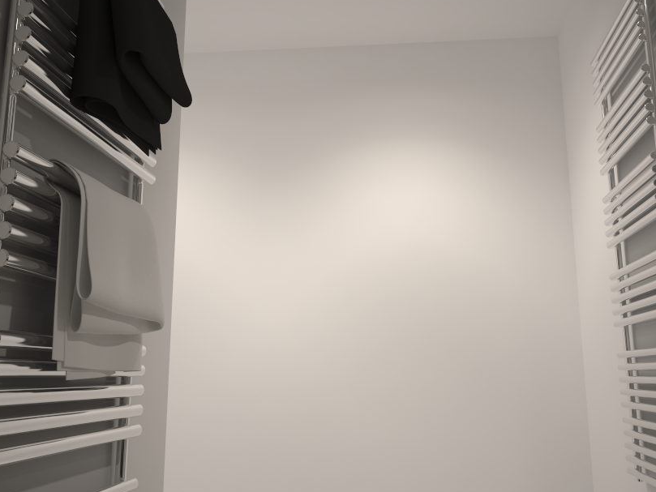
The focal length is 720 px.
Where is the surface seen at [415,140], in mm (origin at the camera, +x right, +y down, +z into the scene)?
(364, -438, 2956)

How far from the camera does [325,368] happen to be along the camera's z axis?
2.84 meters

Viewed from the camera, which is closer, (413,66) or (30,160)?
(30,160)

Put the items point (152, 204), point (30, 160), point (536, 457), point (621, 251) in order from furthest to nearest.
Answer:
point (536, 457)
point (621, 251)
point (152, 204)
point (30, 160)

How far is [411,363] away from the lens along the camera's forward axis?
9.19 feet

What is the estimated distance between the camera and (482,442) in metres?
2.72

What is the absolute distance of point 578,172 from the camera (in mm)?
2680

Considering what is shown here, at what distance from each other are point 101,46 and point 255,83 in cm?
207

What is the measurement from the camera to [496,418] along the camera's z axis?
8.94 feet

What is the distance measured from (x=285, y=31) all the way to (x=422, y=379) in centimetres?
151

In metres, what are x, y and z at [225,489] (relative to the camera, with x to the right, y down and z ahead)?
(-0.39, 0.92, 2.81)

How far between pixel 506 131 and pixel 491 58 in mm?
329

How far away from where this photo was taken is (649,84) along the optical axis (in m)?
1.74

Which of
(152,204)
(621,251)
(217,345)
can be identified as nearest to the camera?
(152,204)

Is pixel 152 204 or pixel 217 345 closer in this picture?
pixel 152 204

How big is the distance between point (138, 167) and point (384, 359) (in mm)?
1714

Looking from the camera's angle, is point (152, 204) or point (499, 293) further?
point (499, 293)

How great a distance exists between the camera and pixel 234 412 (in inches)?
112

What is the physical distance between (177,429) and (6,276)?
6.62 feet

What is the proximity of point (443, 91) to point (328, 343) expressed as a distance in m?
1.15

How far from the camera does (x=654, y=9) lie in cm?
177

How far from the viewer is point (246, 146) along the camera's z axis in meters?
3.04

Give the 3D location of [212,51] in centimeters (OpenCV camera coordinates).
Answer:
(-50, -85, 313)
